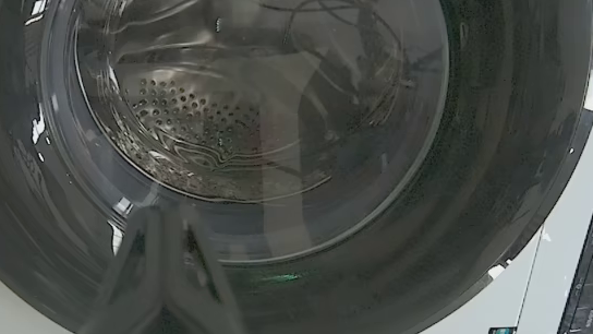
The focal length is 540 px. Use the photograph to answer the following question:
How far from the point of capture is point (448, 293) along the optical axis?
16.11 inches

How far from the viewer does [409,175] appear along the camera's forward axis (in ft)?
1.285

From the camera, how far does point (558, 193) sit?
36.7cm

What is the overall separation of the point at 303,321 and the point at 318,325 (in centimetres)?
1.2

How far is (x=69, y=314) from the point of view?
395mm

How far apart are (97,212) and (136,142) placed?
0.200 feet

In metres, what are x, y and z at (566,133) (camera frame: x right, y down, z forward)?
(0.151, -0.020, 0.340)

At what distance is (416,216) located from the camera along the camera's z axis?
397 millimetres

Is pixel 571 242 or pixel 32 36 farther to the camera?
pixel 571 242

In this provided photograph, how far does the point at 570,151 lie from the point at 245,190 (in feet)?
0.681

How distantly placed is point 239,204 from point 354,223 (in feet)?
0.282

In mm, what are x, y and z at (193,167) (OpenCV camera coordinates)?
(-78, 1, 401)

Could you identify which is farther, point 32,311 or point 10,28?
point 32,311

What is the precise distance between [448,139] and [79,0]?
260 mm

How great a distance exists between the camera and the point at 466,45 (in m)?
0.347

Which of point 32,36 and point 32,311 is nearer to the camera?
point 32,36

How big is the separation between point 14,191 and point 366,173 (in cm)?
25.0

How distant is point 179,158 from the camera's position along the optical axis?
1.302 ft

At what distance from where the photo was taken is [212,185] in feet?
1.340

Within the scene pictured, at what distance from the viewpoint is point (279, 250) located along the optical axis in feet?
1.375

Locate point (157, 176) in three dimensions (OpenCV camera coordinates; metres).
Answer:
(-0.106, 0.008, 0.402)
